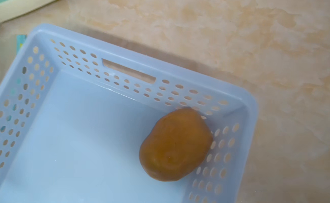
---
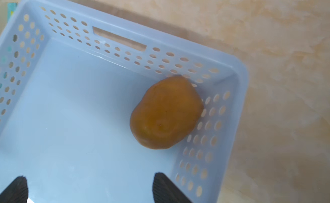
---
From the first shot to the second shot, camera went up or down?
Down
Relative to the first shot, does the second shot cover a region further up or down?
Down
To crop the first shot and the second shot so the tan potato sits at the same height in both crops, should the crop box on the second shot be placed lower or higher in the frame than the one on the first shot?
Higher
